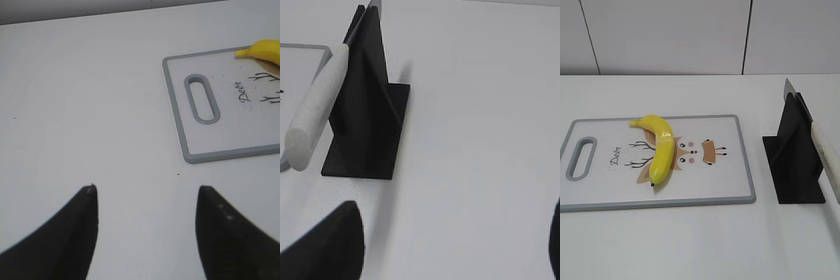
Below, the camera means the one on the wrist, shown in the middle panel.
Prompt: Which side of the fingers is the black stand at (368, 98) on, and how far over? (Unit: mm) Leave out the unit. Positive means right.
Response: -93

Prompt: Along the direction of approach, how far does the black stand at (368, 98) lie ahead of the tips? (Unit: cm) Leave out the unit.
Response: 28.8

